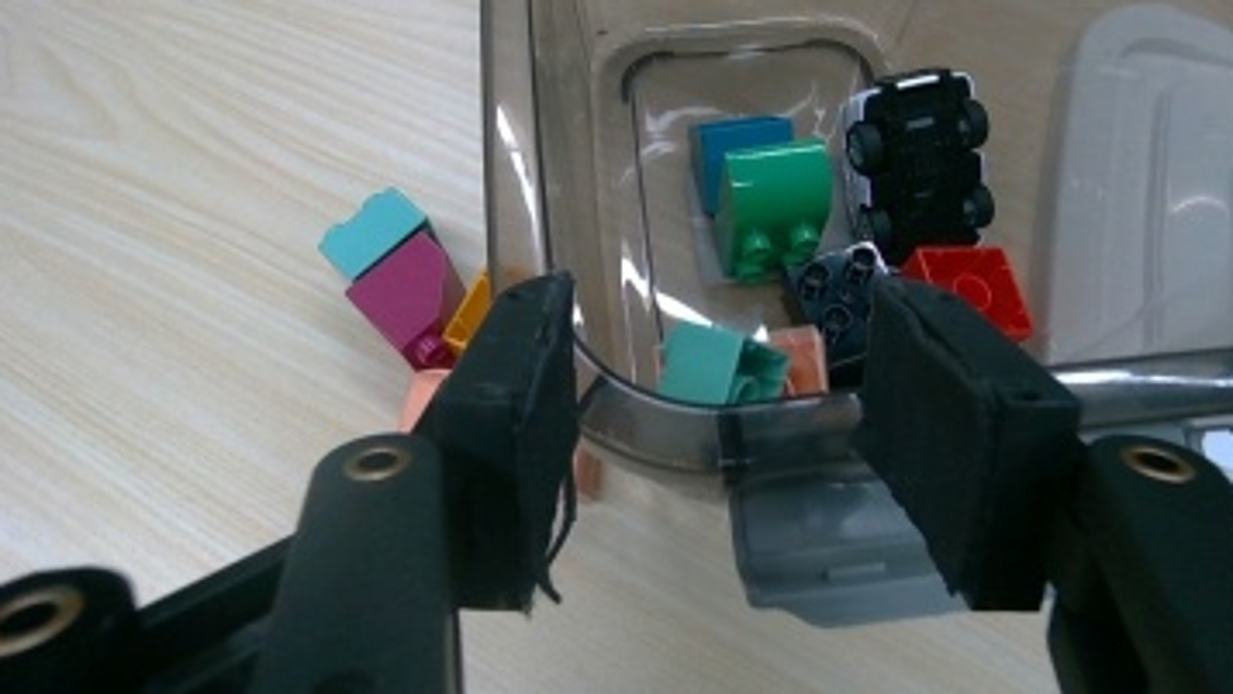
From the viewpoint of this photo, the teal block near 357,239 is 242 millimetres away.
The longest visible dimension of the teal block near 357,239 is 30 millimetres.
